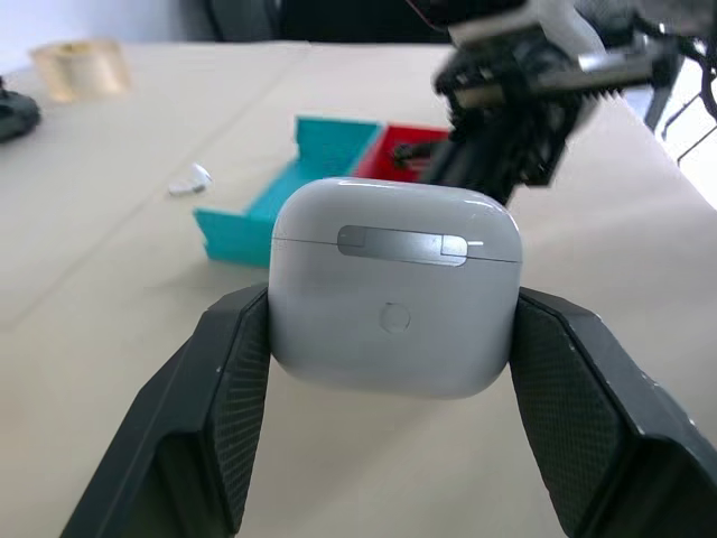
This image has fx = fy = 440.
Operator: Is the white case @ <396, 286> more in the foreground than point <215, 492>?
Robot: No
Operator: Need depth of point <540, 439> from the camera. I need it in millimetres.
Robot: 80 millimetres
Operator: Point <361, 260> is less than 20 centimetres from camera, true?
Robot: Yes
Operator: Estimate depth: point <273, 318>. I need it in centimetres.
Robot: 9.5 centimetres
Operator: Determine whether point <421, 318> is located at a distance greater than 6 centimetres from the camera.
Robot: Yes
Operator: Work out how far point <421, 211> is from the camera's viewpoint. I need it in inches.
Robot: 3.5 inches
